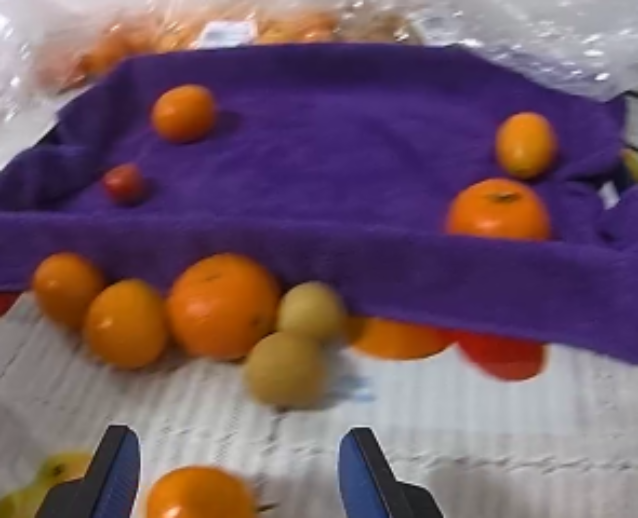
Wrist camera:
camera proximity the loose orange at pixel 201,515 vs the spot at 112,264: the loose orange at pixel 201,515
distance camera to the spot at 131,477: 4 in
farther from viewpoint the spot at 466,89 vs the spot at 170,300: the spot at 466,89
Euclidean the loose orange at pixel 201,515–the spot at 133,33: 18 in
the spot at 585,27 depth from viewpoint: 12 in
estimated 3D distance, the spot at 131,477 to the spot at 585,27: 15 in
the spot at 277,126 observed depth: 13 in
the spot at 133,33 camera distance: 18 in
